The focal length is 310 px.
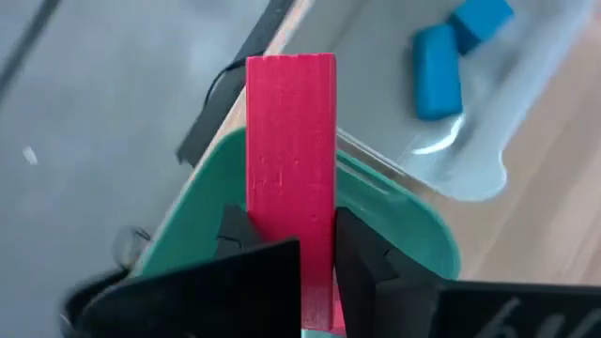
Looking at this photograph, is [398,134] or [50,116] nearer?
[398,134]

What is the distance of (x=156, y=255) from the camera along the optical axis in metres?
0.18

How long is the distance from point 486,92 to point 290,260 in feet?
0.78

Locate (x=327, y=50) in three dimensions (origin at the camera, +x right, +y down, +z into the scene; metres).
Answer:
(0.019, -0.094, 0.235)

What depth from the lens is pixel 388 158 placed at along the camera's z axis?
23.2 cm

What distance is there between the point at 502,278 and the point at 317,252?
197 millimetres

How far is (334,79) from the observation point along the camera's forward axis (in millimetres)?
89

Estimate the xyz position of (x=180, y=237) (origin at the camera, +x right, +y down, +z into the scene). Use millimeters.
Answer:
(-76, 40, 188)

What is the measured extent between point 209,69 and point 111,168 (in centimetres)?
44.2

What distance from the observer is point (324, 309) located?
0.10 meters

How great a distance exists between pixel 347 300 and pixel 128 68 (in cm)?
110.8

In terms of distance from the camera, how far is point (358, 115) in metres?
0.24

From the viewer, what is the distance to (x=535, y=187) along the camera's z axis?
222 millimetres

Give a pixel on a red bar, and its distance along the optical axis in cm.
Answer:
[292, 161], 9.1 cm

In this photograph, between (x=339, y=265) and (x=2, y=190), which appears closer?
(x=339, y=265)

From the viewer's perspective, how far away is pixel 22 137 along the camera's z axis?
1028 millimetres

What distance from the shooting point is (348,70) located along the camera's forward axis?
238 mm
